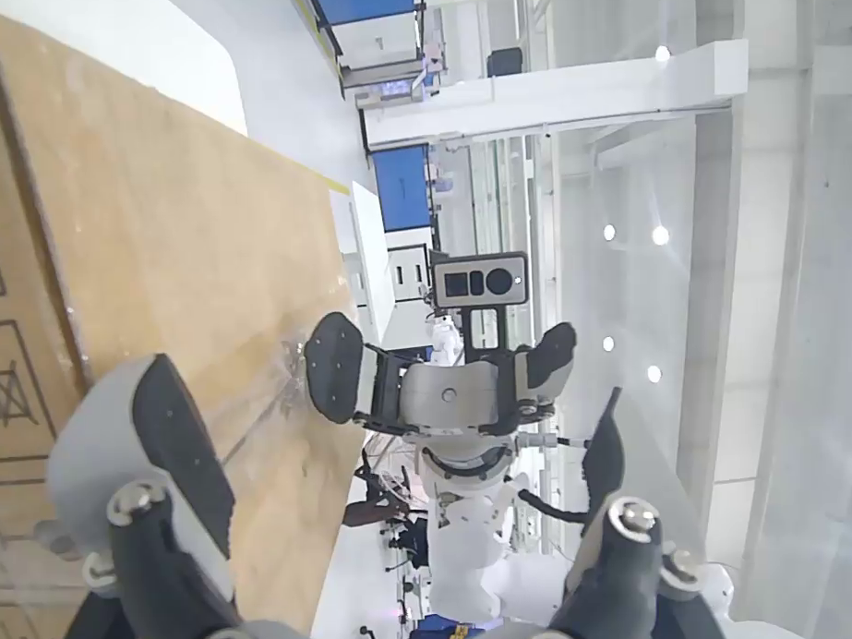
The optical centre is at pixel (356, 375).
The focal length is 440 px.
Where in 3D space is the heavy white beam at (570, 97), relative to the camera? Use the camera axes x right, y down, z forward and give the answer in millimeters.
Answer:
1886, -2889, 4567
